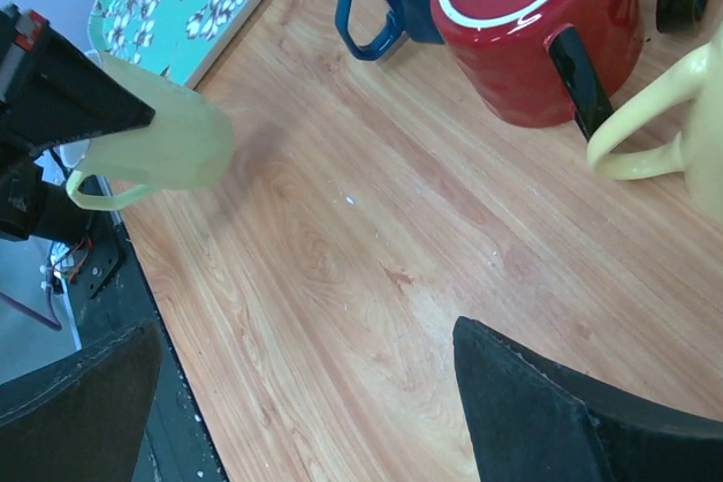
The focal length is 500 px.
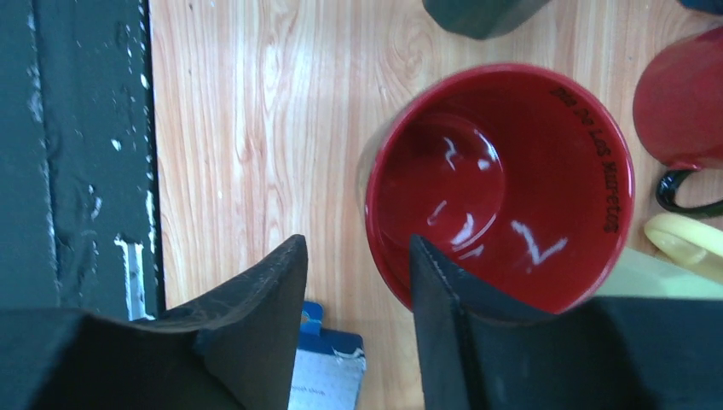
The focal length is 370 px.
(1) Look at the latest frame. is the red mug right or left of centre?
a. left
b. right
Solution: b.
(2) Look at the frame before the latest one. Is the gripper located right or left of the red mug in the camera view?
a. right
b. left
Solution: b.
